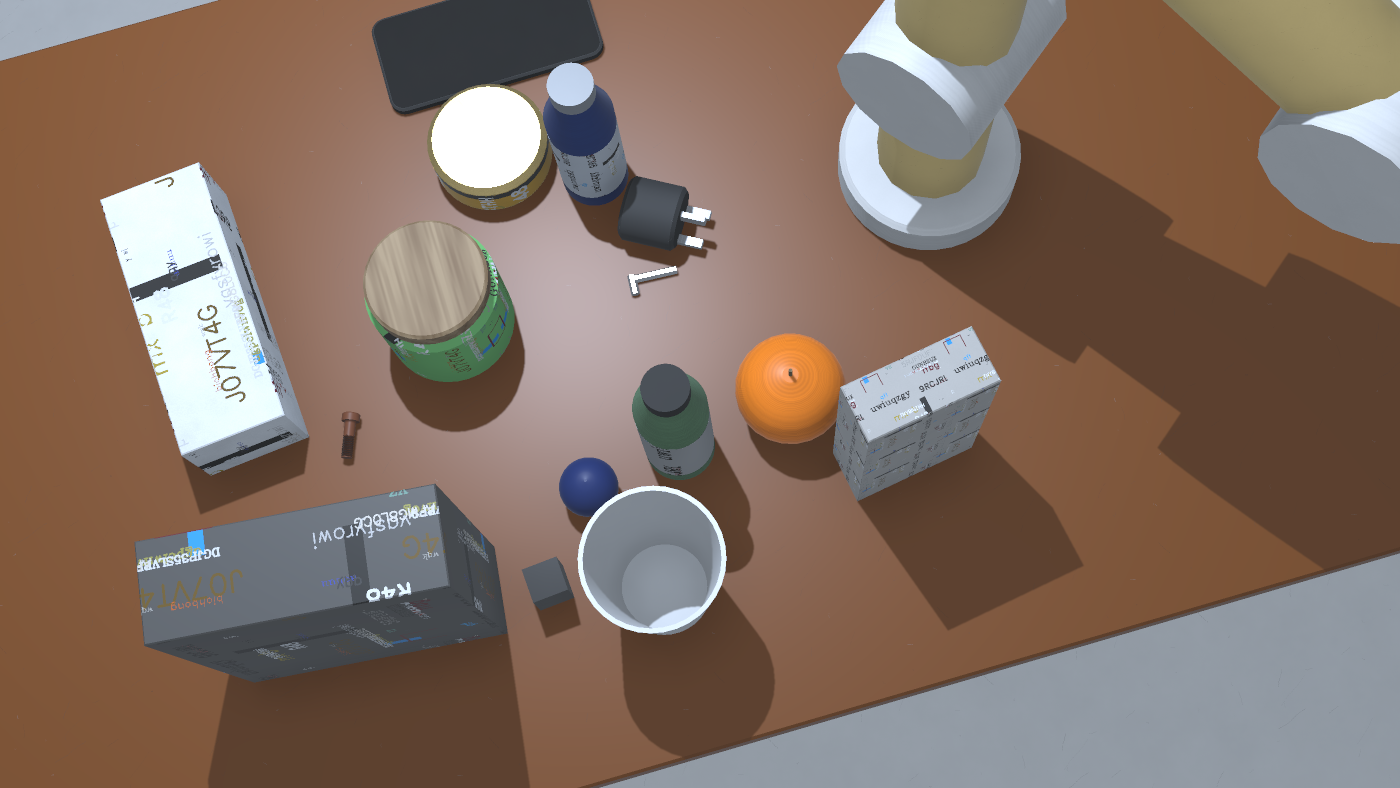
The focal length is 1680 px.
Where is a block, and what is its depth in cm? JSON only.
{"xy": [547, 583], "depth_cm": 109.3}
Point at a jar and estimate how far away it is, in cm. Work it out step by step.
Location: (438, 301)
Endpoints: (394, 230), (482, 371)
Size in pixels = √((482 - 394)² + (371 - 230)²) = 166 px
Physical size ≈ 11.6 cm
Distance from the camera = focal length × physical size / size in pixels = 1680 × 11.6 / 166 = 117.4 cm
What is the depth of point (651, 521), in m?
1.081
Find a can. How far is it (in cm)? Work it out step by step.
Location: (489, 146)
Endpoints: (471, 87), (506, 207)
Size in pixels = √((506 - 471)² + (207 - 87)²) = 125 px
Physical size ≈ 8.9 cm
Distance from the camera = focal length × physical size / size in pixels = 1680 × 8.9 / 125 = 119.6 cm
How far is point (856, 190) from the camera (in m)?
1.155
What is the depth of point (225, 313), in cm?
112.6
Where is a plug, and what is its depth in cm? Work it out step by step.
Location: (658, 215)
Endpoints: (621, 205), (704, 225)
Size in pixels = √((704 - 621)² + (225 - 205)²) = 85 px
Physical size ≈ 5.9 cm
Distance from the camera = focal length × physical size / size in pixels = 1680 × 5.9 / 85 = 116.6 cm
